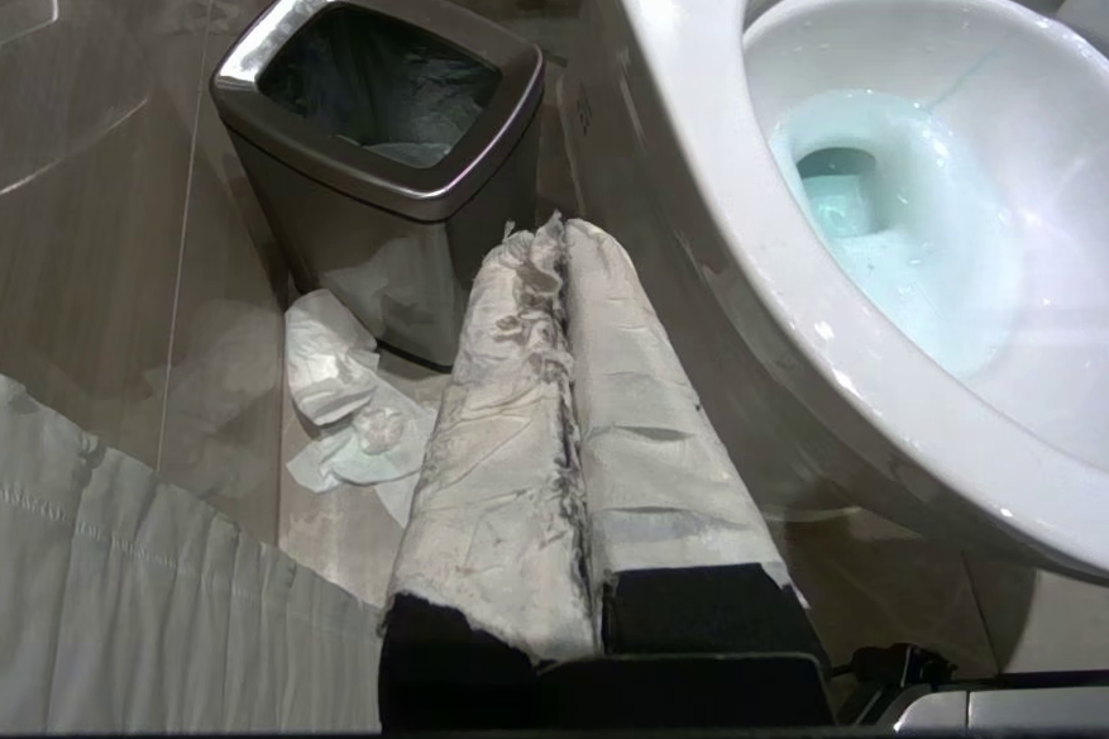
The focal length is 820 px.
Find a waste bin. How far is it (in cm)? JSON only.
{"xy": [378, 87], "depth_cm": 74.4}
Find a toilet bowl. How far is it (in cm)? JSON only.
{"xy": [923, 81], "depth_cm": 59.7}
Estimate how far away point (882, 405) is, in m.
0.360
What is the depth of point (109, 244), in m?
0.475
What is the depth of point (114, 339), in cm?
46.4
